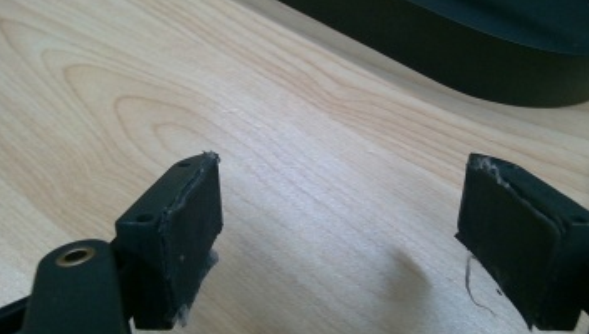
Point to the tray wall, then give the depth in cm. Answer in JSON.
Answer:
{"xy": [494, 55], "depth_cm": 13.6}

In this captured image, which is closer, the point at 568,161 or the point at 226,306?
the point at 226,306

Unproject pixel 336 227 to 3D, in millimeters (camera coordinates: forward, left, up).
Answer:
(120, -14, -20)

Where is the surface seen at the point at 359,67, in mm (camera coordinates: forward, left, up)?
(162, -30, 45)

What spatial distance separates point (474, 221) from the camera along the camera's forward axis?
0.296ft

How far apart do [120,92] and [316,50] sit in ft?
0.279

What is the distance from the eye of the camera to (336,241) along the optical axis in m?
0.117

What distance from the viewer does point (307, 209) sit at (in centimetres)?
12.3

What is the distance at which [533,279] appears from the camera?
0.070 meters

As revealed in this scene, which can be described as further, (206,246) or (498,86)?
(498,86)

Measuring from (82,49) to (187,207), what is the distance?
12.4cm

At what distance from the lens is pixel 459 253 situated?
116 mm

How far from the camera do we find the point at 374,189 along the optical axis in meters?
0.128

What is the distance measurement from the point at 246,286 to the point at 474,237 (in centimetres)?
6.5

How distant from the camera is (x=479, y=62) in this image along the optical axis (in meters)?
0.141

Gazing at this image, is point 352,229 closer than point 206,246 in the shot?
No

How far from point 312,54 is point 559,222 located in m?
0.125

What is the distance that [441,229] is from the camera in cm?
12.1
